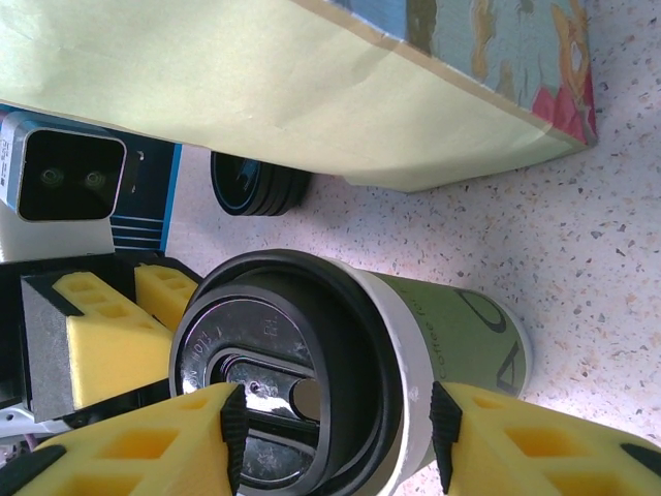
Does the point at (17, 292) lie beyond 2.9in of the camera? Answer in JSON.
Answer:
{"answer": true}
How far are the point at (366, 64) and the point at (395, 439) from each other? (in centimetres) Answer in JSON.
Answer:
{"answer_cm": 10.5}
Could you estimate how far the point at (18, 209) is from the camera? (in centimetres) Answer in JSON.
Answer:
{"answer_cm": 16.5}
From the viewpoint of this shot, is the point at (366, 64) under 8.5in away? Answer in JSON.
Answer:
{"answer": true}
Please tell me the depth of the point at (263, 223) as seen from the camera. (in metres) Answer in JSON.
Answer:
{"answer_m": 0.414}
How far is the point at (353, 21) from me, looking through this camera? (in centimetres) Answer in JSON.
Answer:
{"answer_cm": 9.5}
